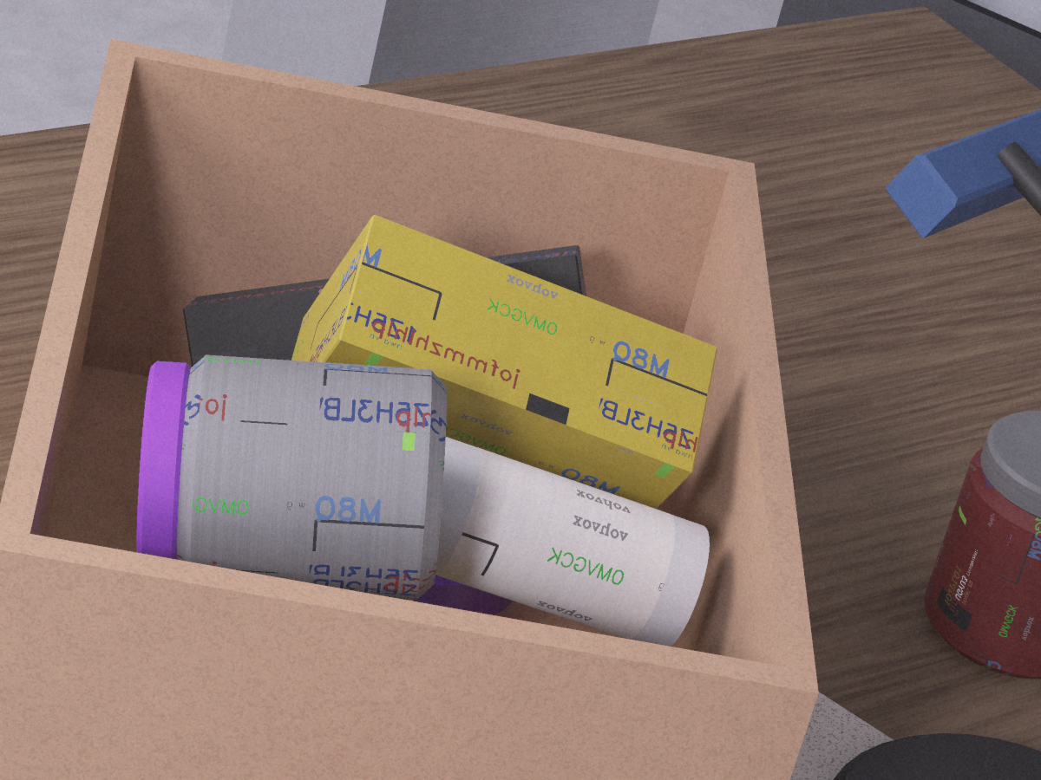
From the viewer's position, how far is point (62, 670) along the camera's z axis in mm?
1192

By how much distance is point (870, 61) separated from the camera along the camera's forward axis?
2.063 metres

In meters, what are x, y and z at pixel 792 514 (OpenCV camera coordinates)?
(0.106, 0.048, 1.292)

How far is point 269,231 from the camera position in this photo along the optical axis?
60.62 inches

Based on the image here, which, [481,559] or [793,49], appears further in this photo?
[793,49]

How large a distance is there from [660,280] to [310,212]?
0.166m

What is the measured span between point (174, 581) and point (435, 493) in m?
0.103

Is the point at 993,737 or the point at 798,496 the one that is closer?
the point at 993,737

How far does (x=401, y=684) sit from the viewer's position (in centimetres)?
119.5

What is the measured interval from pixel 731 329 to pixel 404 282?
173mm

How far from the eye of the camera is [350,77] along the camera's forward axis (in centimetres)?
273.0

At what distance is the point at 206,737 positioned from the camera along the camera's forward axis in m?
1.208

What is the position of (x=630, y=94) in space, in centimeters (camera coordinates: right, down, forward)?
(6.5, -17.4, 195.3)

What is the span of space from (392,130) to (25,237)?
0.254m

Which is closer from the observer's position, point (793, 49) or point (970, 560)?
point (970, 560)

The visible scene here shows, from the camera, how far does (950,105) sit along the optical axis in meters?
2.034

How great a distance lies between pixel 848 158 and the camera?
1.945m
